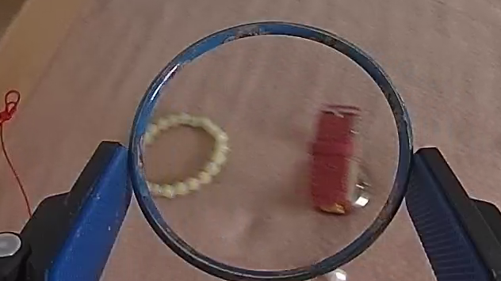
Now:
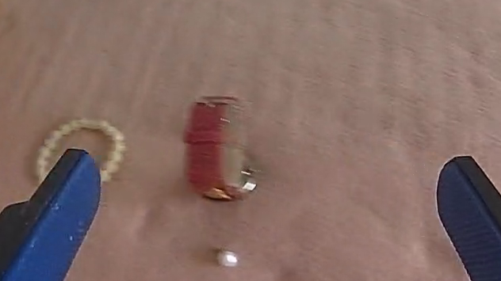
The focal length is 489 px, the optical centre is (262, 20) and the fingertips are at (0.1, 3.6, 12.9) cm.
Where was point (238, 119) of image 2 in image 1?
[360, 130]
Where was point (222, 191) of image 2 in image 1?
[340, 205]
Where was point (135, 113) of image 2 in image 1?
[239, 112]
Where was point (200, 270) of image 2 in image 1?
out of view
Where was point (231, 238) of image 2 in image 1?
[341, 254]
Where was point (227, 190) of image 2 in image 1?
[345, 204]
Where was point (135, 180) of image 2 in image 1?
[236, 184]
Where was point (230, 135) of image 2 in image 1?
[355, 148]
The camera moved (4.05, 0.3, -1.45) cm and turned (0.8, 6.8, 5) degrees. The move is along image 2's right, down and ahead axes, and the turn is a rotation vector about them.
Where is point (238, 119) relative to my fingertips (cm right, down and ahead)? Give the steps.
In image 1: (360, 130)
Lens distortion: small
With the camera's turn undone = (360, 130) rotated by (-0.8, -6.8, -5) degrees = (310, 129)
Disparity in x = 310 − 238 = 72 px
Pixels from centre = 310 − 262 = 48 px
Depth = (focal length × move right − pixels from centre × move ahead) ÷ disparity = (489 × 4.05 − 48 × (-1.45)) ÷ 72 = (1980.45 − (-69.6)) ÷ 72 = 2050.05 ÷ 72 = 28.5 cm
Right of the camera = (x − centre x) × depth ÷ focal length = (238 − 262) × 28.5 ÷ 489 = -1.4 cm
Down from the camera = (y − centre y) × depth ÷ focal length = (119 − 20) × 28.5 ÷ 489 = 5.8 cm
From the fingertips = (right, down, depth) − fingertips = (-1.4, 5.8, 28.5) − (0.1, 3.6, 12.9) = (-1.5, 2.2, 15.6) cm
Between the fingers? no
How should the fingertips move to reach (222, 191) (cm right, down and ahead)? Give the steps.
In image 1: (340, 205)
Lens distortion: too large to triangulate
Depth ≈ 24.4 cm
Right of the camera ≈ -2.1 cm
Down from the camera ≈ 8.9 cm
From the fingertips = (right, down, depth) − fingertips = (-2.1, 8.9, 24.4) − (0.1, 3.6, 12.9) = (-2.2, 5.3, 11.5) cm
Between the fingers? no
